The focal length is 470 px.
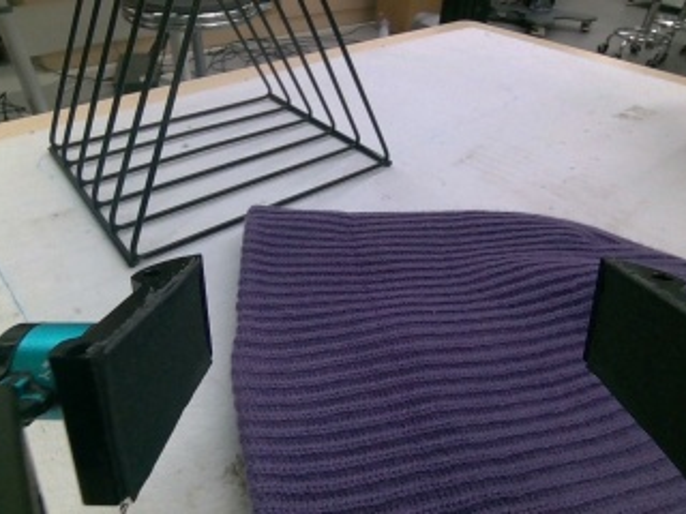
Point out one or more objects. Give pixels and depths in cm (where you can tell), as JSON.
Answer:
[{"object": "wire rack", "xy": [209, 118]}, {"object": "beanie", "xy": [455, 354], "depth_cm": 19.8}]

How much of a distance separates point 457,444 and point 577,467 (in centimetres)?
4.4

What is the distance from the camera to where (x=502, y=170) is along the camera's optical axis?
1.149 ft

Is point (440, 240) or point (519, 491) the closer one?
point (519, 491)

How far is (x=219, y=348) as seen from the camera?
213 millimetres

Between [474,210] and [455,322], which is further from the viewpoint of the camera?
[474,210]

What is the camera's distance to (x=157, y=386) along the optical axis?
77mm

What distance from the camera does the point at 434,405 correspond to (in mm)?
176

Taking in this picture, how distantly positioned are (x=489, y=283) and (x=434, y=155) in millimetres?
161

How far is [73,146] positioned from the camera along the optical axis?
0.351 meters

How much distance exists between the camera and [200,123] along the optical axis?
1.279ft

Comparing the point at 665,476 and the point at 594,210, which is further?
the point at 594,210

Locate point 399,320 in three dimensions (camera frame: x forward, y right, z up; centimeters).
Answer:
(21.2, 2.6, -2.9)

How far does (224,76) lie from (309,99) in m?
0.104

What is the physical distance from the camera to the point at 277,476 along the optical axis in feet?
0.515

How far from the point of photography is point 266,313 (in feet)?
0.693

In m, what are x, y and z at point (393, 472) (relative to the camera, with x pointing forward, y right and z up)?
(0.160, 0.018, -0.075)

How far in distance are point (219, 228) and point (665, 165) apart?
0.350 metres
